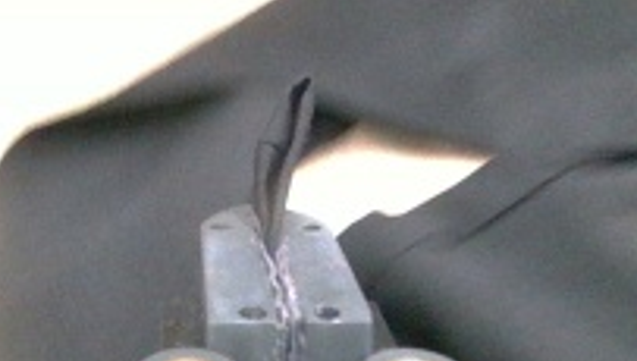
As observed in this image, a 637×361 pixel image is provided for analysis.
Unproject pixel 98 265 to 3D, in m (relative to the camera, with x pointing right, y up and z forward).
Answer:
(-0.063, -0.024, 0.188)

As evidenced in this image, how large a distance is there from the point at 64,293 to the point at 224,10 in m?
0.14

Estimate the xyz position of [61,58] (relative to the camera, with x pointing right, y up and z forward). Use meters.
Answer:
(-0.096, 0.046, 0.245)

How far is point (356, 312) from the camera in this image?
8.3 cm

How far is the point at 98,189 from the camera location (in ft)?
0.67

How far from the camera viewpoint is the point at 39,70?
0.788ft

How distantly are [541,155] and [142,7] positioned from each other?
0.16 m

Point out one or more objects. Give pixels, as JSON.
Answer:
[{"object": "cloth", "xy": [283, 142]}]

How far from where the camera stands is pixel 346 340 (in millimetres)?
81

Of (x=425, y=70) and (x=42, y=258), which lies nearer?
(x=42, y=258)

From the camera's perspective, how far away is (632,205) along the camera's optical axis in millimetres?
229

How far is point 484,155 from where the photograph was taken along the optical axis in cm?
24.6

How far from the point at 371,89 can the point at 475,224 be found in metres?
0.06

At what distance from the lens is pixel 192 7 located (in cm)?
26.8

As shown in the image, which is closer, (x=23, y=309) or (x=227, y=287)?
(x=227, y=287)

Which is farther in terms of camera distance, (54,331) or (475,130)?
(475,130)

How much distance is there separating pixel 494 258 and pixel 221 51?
11.5cm

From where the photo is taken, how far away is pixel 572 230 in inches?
8.84
